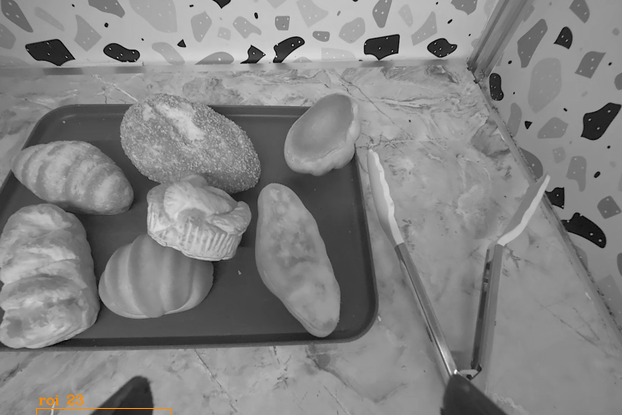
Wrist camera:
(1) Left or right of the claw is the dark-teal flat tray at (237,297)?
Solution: That's left.
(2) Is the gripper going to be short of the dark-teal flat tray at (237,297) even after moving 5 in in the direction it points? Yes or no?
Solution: Yes
